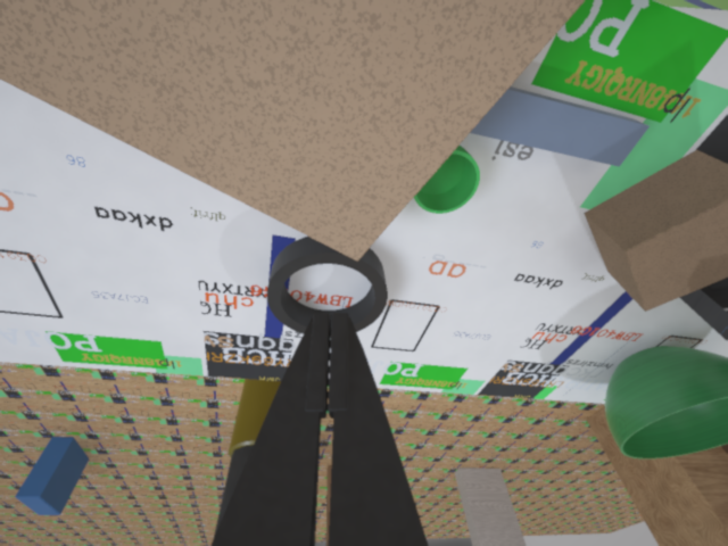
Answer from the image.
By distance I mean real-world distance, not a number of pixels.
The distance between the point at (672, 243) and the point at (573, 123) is 11 cm.
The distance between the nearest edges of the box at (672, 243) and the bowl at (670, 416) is 13 cm.
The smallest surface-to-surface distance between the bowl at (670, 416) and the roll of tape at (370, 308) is 29 cm.
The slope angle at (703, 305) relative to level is 90 degrees.
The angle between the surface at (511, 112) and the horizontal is 0 degrees.
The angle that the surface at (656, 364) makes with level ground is 58 degrees.
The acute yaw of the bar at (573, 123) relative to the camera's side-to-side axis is 13 degrees.
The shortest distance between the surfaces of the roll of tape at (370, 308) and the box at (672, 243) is 16 cm.
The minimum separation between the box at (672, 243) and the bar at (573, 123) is 4 cm.
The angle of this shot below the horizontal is 49 degrees.
